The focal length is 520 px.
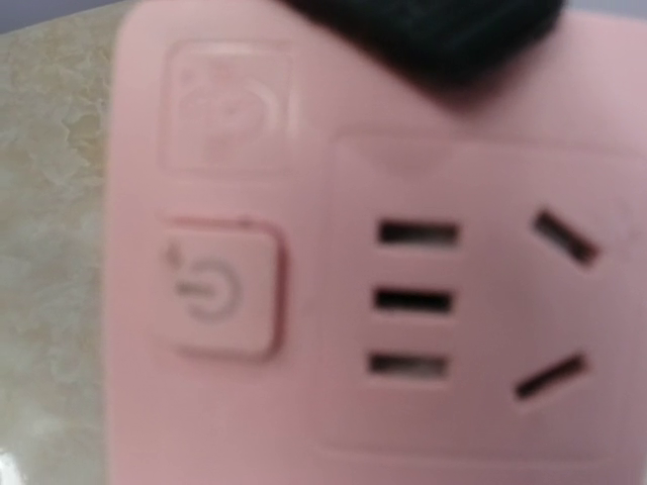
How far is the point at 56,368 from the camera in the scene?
252 mm

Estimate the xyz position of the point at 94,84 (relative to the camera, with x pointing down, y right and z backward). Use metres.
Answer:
(-0.131, -0.185, -0.396)

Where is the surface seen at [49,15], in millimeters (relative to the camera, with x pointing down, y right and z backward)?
(-235, -279, -472)

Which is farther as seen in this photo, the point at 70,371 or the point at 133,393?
the point at 70,371

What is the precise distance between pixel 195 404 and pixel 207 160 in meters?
0.023

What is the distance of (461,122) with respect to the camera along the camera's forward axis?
43 millimetres

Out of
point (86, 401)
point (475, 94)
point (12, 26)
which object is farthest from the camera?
point (12, 26)

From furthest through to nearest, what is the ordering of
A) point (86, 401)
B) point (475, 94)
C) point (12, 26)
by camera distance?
point (12, 26)
point (86, 401)
point (475, 94)

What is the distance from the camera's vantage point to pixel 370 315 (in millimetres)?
46

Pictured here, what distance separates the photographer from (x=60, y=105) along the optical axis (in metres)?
0.377

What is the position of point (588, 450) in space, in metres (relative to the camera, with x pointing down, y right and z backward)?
(0.020, 0.026, -0.043)

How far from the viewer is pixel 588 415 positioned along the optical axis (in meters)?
0.043

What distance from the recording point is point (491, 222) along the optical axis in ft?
0.143

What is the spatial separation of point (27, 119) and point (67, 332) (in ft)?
0.648

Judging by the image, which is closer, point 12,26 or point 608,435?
point 608,435

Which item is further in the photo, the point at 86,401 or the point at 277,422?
the point at 86,401

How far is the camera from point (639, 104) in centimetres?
4.2

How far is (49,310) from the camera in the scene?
271mm

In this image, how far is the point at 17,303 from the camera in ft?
0.888

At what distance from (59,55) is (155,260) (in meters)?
0.464

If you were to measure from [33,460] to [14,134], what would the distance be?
24.7 cm

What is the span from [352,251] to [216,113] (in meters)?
0.017

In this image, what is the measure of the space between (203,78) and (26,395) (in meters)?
0.258
